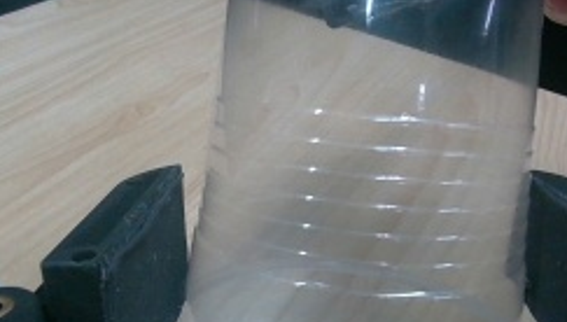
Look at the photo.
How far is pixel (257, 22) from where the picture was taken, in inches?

3.2in

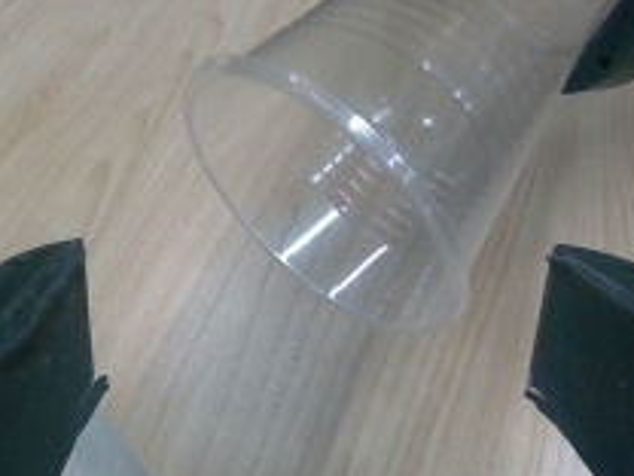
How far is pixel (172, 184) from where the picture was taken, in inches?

11.1in

